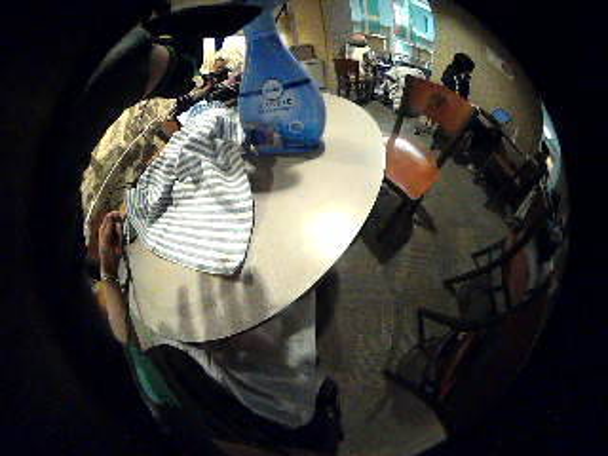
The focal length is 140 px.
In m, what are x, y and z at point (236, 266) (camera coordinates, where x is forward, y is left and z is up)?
(0.114, 0.063, -0.042)

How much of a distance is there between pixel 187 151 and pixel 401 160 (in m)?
0.76

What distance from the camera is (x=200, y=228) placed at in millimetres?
143

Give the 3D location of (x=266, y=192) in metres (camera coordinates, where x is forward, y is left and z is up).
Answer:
(0.164, 0.049, 0.032)

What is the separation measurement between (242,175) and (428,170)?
2.493 feet

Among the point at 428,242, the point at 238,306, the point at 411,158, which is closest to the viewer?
the point at 238,306

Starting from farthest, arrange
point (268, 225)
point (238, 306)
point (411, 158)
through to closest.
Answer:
1. point (411, 158)
2. point (268, 225)
3. point (238, 306)

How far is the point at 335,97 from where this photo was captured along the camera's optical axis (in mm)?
326

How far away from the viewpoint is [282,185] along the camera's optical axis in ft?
0.55

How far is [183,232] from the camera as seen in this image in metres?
0.14

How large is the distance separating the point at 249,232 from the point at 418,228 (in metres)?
1.17

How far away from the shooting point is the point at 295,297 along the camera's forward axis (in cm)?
10.3

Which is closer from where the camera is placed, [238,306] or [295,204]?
[238,306]

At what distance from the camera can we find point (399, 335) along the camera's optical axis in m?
0.58

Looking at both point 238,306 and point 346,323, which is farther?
point 346,323

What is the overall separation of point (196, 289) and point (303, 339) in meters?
0.20

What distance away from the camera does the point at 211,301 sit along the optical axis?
0.345 ft

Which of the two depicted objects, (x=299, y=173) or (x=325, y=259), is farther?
(x=299, y=173)

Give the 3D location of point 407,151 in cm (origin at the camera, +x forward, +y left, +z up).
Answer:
(60.5, -51.5, 35.8)

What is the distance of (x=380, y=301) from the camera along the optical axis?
2.328ft

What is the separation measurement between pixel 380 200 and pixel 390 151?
511 mm

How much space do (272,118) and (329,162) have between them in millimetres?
95

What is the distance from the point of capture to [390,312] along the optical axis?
0.67 meters
